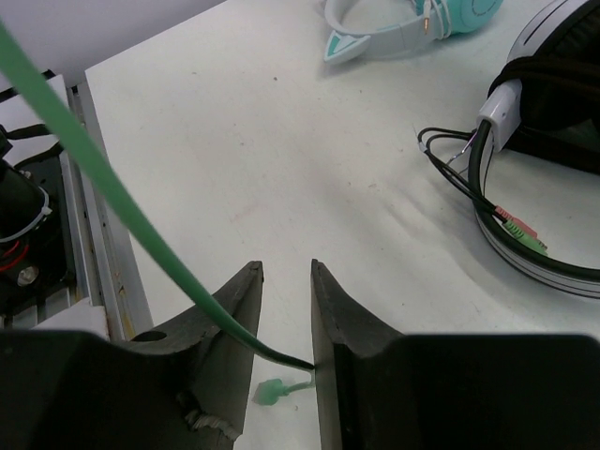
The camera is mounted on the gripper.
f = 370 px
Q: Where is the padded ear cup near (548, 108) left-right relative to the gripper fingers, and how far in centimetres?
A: right: 17.6
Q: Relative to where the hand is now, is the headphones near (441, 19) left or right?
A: right
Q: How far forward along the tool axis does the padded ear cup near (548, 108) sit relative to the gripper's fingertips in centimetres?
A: 14.2
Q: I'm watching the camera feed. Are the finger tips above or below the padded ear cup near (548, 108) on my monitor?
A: below
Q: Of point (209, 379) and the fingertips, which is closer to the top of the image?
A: the fingertips
